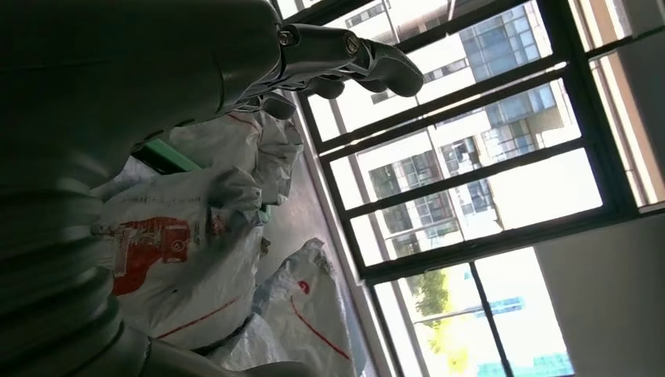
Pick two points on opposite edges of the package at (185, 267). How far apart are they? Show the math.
Real size ≈ 13.0 cm
Endpoints: (171, 175), (197, 347)
Apparent size = √((197 − 171)² + (347 − 175)²) = 174 px
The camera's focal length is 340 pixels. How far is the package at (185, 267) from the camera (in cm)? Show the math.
Distance = focal length × real size ÷ apparent size = 340 × 13.0 ÷ 174 = 25.4 cm
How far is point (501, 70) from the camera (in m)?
2.088
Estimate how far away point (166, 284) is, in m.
0.247
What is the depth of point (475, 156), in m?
2.202
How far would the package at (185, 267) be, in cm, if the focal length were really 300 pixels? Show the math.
Distance = focal length × real size ÷ apparent size = 300 × 13.0 ÷ 174 = 22.4 cm
